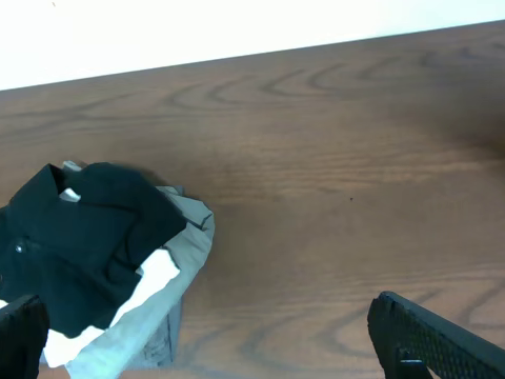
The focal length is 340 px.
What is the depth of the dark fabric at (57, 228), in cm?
43.3
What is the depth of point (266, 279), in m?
0.51
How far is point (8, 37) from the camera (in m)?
0.63
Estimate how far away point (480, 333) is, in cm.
46.3
